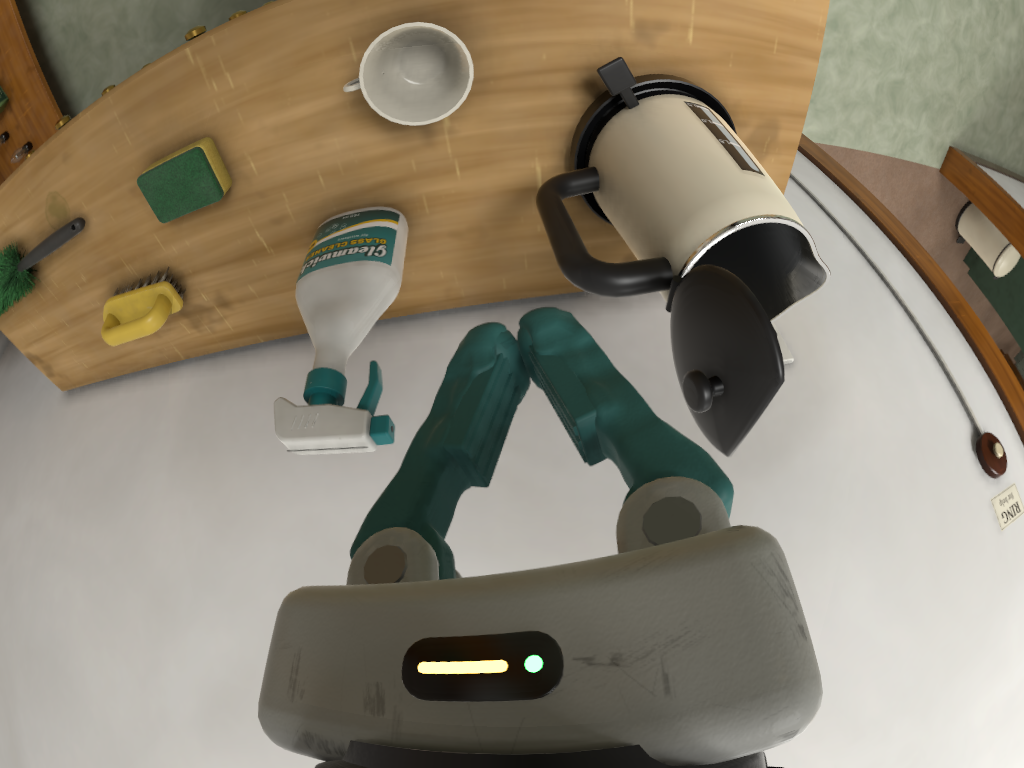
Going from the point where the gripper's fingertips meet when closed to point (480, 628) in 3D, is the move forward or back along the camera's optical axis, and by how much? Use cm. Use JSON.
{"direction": "back", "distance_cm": 7.8}

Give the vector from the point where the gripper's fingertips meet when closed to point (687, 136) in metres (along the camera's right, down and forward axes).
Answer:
(0.131, -0.178, 0.155)

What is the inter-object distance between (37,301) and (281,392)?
1.651 feet

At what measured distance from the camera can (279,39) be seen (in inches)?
10.11

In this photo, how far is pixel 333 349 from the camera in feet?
1.064

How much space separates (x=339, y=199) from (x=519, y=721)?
473 mm

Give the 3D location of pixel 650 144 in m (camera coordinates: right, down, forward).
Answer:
(0.108, -0.187, 0.294)

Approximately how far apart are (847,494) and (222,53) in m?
0.761

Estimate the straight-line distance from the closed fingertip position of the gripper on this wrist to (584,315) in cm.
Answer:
43.5

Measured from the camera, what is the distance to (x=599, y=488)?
1.346 ft

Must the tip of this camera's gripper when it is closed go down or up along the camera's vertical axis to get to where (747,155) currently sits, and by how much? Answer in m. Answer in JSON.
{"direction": "up", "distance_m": 0.162}

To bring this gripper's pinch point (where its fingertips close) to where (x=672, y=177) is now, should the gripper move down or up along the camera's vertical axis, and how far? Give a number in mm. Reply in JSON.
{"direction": "up", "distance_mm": 136}

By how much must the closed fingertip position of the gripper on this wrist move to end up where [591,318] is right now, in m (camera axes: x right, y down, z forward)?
(0.097, -0.071, 0.415)

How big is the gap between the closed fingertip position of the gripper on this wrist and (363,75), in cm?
28.7

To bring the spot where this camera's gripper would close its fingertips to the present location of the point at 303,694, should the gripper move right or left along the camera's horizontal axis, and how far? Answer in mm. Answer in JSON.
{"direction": "left", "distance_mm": 30}

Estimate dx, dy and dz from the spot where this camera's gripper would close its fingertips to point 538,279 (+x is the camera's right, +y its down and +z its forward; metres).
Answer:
(0.030, -0.119, 0.410)

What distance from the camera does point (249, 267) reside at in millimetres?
455

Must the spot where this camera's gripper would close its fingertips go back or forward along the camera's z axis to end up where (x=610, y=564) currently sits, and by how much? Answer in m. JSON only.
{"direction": "back", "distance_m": 0.076}

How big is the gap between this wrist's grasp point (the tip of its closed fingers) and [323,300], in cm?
28.5

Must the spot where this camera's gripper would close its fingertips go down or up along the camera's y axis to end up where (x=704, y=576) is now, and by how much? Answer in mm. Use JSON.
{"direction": "down", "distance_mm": 32}
